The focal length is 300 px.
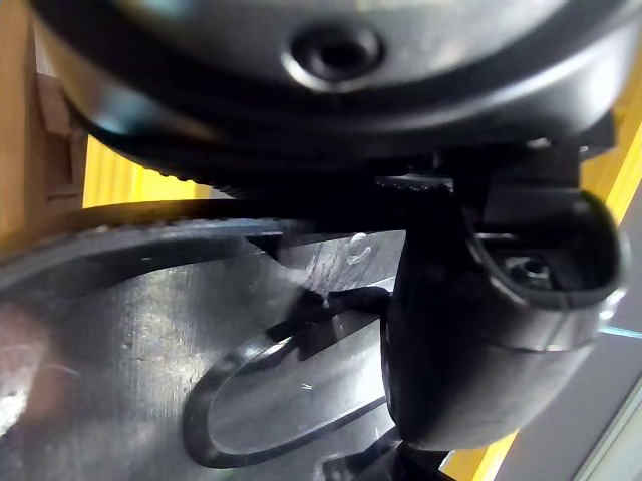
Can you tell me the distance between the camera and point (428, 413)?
7.5 centimetres

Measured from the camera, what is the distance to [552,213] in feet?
0.18

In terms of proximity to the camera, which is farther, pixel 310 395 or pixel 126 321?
pixel 310 395

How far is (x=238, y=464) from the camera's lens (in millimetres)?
105

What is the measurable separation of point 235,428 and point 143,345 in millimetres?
46

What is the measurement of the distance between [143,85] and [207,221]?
0.083 feet

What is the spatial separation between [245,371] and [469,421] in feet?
0.21

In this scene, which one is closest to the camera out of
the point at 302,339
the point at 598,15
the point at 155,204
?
the point at 598,15

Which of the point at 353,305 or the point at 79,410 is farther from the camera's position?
the point at 353,305

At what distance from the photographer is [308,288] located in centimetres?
9.4

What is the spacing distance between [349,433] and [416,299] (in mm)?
96

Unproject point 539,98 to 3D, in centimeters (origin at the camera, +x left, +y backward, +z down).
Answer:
(-2.9, -4.2, -2.2)

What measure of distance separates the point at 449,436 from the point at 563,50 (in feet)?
0.27

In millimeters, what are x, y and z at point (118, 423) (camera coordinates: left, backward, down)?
(57, -77, 44)

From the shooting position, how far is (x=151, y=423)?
0.271ft

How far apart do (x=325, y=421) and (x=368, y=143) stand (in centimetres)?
11.7

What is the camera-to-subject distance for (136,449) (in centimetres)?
8.3

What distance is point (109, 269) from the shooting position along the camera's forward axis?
0.200 ft

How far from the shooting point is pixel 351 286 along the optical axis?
105 mm

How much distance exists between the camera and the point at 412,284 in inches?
2.77

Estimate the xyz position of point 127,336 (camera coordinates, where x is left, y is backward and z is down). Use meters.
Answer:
(0.049, -0.071, 0.019)

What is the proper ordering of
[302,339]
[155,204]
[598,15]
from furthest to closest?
1. [302,339]
2. [155,204]
3. [598,15]
